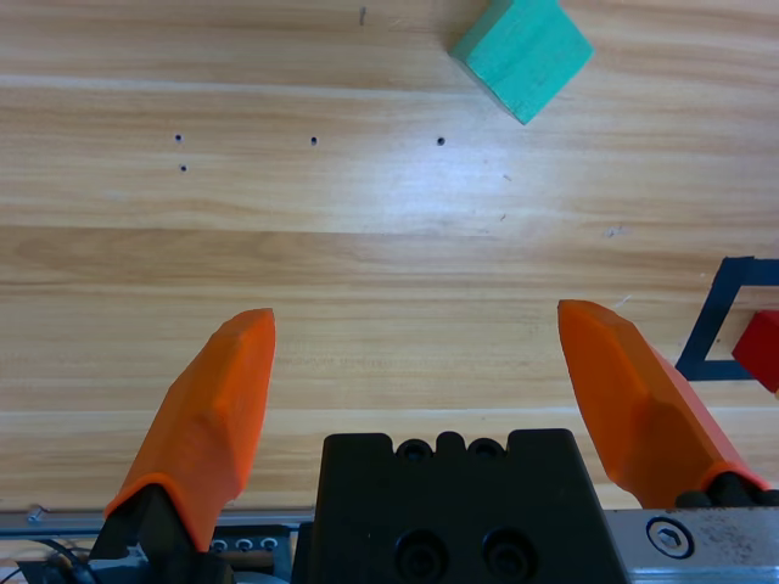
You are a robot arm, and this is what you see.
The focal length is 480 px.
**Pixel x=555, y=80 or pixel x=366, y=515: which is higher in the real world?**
pixel x=366, y=515

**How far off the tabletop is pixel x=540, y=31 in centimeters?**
4.1

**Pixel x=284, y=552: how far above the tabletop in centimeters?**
2.5

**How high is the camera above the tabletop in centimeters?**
26.0

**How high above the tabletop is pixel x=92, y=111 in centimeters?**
0.0

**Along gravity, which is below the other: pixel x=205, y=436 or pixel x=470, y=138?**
pixel x=470, y=138

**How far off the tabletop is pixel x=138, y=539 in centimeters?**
21.6

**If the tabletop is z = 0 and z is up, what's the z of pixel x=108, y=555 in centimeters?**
21.7

